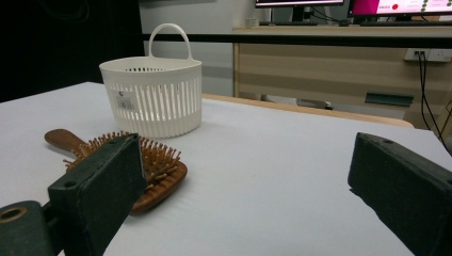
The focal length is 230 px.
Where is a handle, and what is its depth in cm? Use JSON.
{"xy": [60, 138], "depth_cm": 31.2}
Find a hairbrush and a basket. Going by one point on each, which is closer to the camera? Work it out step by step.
Hairbrush: at (163, 168), depth: about 23.3 cm
Basket: at (152, 84), depth: about 30.1 cm
Comparison: 23.3 < 30.1
Closer: hairbrush
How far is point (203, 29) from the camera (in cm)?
151.2
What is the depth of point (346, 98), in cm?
136.0
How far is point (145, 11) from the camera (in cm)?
164.3
